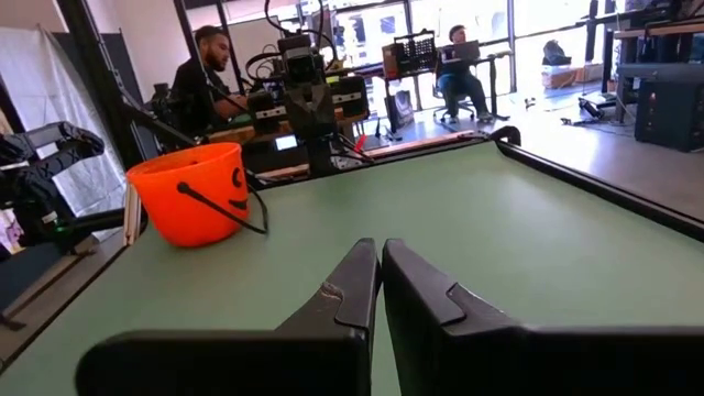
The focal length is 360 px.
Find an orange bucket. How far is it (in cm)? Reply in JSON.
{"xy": [199, 172], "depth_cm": 50.9}
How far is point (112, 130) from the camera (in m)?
0.681
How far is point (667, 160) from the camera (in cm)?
273.7
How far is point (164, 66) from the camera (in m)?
3.061
